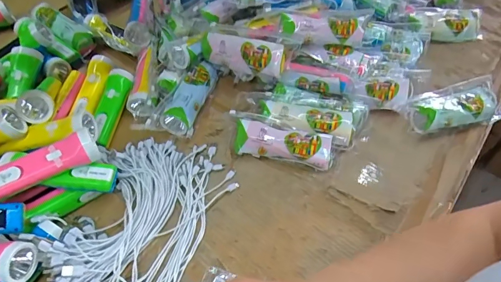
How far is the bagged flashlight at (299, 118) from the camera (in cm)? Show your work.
Edges: (230, 112), (365, 127)
True size ≈ 24.9 cm
Apparent size = √((365 - 230)² + (127 - 112)²) = 136 px
Focal length ≈ 370 px
Distance = focal length · true size / apparent size = 370 · 24.9 / 136 = 67.7 cm
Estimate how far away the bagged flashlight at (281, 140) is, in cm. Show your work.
Edges: (235, 132), (333, 151)
True size ≈ 17.4 cm
Apparent size = √((333 - 235)² + (151 - 132)²) = 100 px
Distance = focal length · true size / apparent size = 370 · 17.4 / 100 = 64.4 cm
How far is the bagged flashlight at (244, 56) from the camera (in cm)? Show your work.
Edges: (202, 50), (285, 65)
True size ≈ 15.6 cm
Apparent size = √((285 - 202)² + (65 - 50)²) = 84 px
Distance = focal length · true size / apparent size = 370 · 15.6 / 84 = 68.7 cm
